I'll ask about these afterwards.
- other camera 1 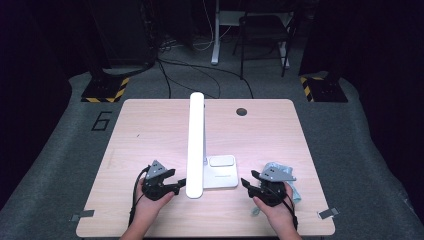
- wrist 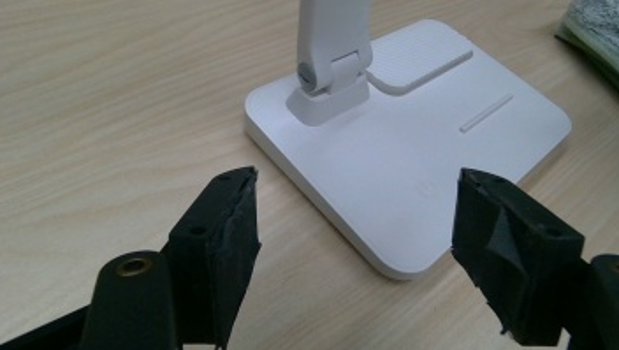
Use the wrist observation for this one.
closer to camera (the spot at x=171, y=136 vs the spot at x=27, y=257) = the spot at x=27, y=257
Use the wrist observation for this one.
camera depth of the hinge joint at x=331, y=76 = 17.9 centimeters
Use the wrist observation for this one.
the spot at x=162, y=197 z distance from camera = 17.3 centimeters
